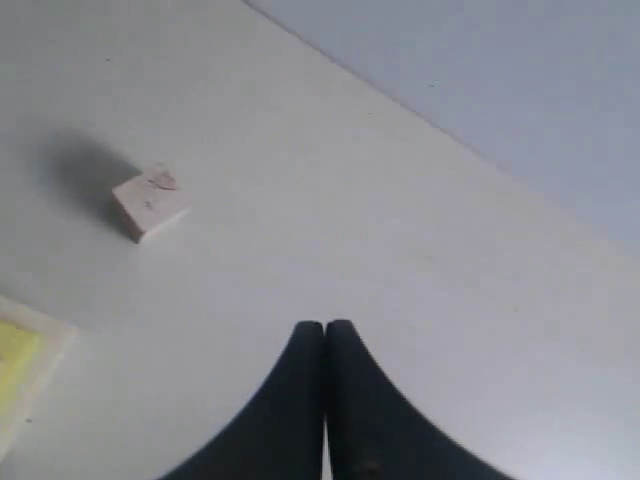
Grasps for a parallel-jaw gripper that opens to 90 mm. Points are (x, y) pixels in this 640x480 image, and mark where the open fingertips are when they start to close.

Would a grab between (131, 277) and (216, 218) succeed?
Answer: No

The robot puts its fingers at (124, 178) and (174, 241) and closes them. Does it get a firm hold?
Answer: Yes

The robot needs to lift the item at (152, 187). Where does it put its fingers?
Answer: [[113, 235], [181, 185]]

